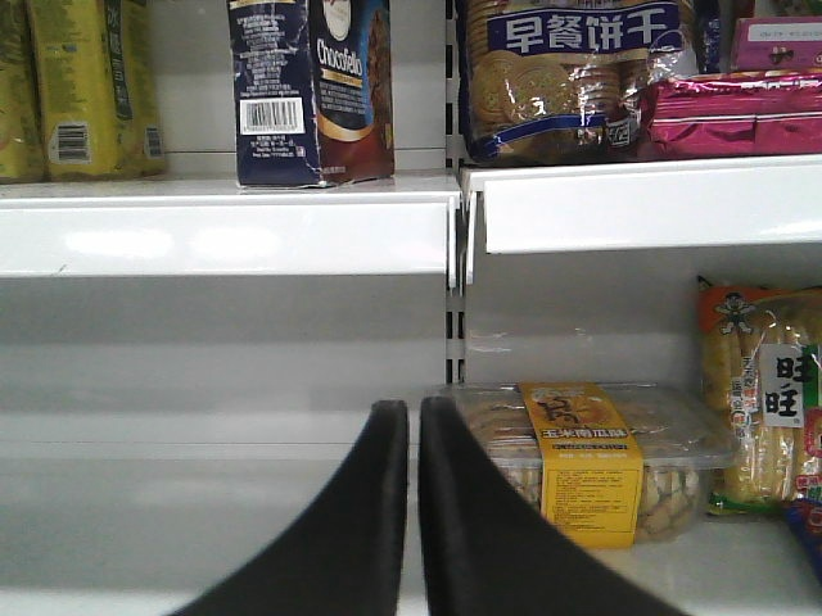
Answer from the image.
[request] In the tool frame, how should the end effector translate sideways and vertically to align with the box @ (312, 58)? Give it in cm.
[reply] 4.2cm to the left / 6.5cm up
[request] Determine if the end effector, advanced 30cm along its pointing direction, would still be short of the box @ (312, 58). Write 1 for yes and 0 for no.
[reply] 0
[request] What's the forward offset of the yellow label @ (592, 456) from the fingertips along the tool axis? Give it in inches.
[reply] 11.2in
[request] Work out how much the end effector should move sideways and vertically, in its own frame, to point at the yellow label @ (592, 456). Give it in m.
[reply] 0.135m to the right / 0.210m down
